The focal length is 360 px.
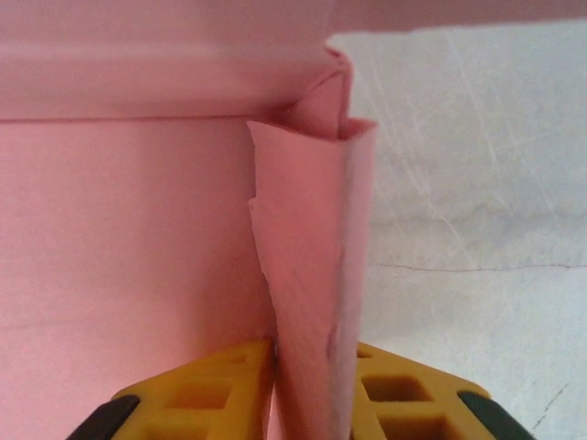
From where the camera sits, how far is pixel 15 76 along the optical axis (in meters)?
0.07

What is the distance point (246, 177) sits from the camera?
78 mm

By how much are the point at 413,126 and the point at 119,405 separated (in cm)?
8.1

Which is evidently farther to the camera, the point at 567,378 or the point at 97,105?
the point at 567,378

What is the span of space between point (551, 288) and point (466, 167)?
0.05 meters

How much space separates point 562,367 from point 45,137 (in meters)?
0.16

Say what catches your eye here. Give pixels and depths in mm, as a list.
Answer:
- doubled side wall [316, 257]: 60 mm

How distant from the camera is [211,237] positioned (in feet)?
0.26

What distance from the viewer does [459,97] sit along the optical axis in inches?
3.23

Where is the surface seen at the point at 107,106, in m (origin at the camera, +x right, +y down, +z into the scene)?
(-0.035, -0.022, 0.070)

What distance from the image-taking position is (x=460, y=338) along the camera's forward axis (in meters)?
0.11

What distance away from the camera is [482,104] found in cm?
8.4

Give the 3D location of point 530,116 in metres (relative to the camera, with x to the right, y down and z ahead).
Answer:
(0.059, -0.026, 0.088)

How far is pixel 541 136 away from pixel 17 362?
0.14 m

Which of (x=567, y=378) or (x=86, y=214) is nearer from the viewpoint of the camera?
(x=86, y=214)

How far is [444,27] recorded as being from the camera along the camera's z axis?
0.08m

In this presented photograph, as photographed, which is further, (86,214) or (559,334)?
(559,334)

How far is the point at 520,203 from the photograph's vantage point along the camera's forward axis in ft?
0.31
